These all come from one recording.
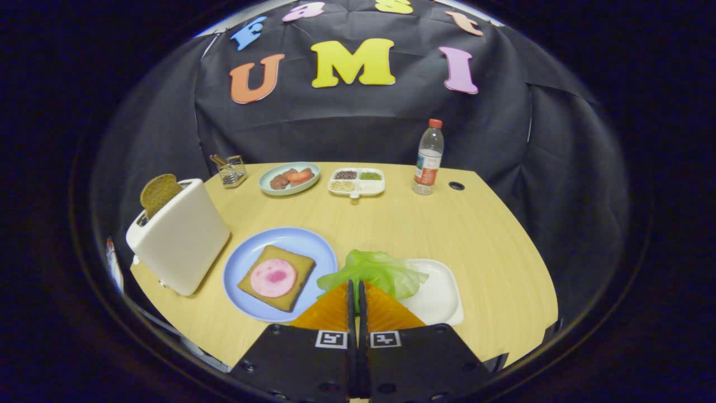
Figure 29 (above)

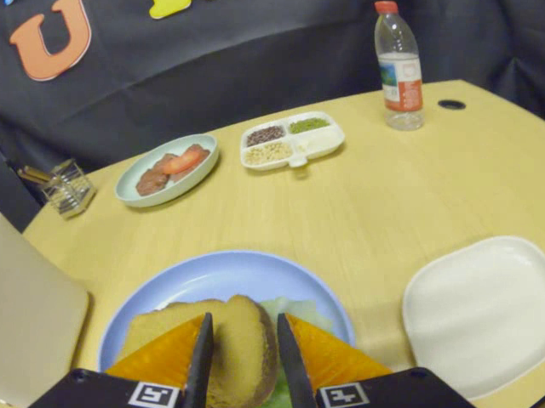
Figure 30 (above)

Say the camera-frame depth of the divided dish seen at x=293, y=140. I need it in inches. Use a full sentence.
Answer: The distance from the camera to the divided dish seen at x=293, y=140 is 16.3 inches.
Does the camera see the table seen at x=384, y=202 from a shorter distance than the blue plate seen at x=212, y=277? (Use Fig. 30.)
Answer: no
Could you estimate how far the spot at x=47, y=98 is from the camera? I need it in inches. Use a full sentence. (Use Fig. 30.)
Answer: The spot at x=47, y=98 has a depth from the camera of 21.3 inches.
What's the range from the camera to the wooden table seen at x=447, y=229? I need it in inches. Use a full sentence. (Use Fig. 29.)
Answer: Seen from the camera, the wooden table seen at x=447, y=229 lies at a depth of 14.5 inches.
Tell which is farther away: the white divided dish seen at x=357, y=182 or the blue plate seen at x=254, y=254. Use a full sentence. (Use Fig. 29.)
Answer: Ranking the white divided dish seen at x=357, y=182 and the blue plate seen at x=254, y=254 by depth, the farther comes out as the white divided dish.
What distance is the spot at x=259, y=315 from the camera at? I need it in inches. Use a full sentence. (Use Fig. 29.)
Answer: The camera sees the spot at x=259, y=315 at a depth of 6.7 inches.
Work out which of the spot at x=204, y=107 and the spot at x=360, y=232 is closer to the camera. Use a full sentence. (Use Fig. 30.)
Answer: Of the spot at x=360, y=232 and the spot at x=204, y=107, the one nearer the lens is the spot at x=360, y=232.
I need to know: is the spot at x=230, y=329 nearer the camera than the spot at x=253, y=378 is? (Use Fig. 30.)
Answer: no
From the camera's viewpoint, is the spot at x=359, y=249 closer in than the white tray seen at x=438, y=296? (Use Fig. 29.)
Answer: no
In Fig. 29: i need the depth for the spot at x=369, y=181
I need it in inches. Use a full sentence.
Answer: The distance from the camera to the spot at x=369, y=181 is 20.5 inches.
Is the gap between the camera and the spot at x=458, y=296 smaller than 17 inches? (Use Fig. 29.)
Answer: yes
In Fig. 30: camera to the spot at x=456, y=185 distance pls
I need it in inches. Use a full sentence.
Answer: The camera is separated from the spot at x=456, y=185 by 10.3 inches.
